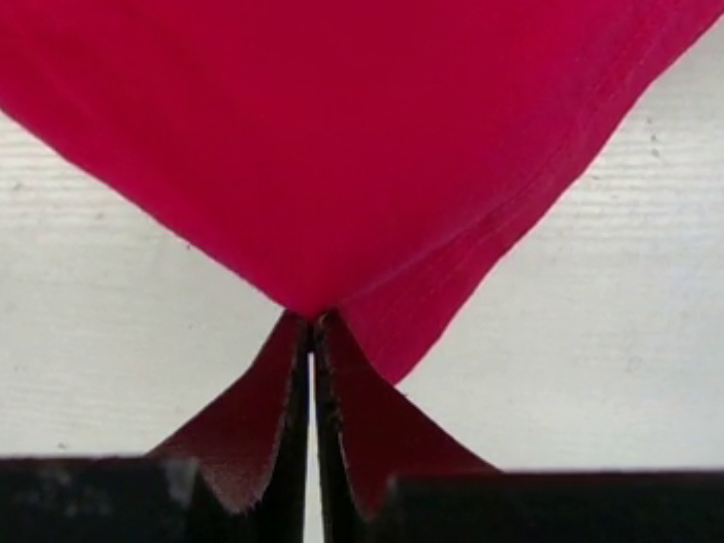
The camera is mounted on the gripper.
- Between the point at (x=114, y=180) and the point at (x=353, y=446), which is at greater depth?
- the point at (x=114, y=180)
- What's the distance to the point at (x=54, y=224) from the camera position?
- 274 millimetres
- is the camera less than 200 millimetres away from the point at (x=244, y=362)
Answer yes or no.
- no
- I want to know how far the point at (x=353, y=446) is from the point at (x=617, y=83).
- 187 millimetres
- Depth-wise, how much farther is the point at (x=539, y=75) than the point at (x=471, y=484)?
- 198 millimetres
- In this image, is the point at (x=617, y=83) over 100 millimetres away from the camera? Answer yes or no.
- yes
